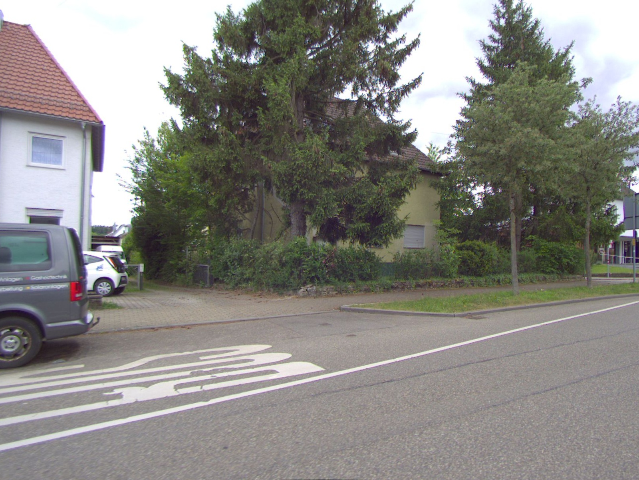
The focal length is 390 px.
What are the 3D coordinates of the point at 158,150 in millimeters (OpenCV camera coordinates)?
(-9018, -4807, 22189)

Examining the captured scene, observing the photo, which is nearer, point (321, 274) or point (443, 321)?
point (443, 321)

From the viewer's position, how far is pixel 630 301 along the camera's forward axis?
36.9 feet

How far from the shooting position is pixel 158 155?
22.1 meters

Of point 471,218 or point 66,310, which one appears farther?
point 471,218

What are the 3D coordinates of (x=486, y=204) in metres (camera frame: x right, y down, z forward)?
(8.10, -1.66, 18.95)

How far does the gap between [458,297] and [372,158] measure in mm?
6522

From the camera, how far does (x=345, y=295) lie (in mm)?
12063

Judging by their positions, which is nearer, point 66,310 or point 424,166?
point 66,310

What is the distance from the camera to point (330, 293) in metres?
12.4

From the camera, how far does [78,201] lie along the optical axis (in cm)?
1572

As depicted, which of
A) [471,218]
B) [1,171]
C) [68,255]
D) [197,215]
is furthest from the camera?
[471,218]

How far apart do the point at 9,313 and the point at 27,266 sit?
0.68m

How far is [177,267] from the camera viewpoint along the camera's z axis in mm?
23082

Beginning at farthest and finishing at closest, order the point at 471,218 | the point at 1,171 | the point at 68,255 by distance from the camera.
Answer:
the point at 471,218
the point at 1,171
the point at 68,255

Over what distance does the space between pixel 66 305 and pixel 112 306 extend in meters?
4.40

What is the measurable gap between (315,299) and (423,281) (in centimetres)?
538

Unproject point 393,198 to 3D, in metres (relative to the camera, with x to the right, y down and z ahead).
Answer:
(2.49, -1.33, 13.07)

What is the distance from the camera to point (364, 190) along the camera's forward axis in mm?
13534

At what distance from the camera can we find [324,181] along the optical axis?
14.0 m

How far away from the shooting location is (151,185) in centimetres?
2155

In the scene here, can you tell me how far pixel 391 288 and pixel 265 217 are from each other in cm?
873

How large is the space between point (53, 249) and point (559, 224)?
1940 centimetres
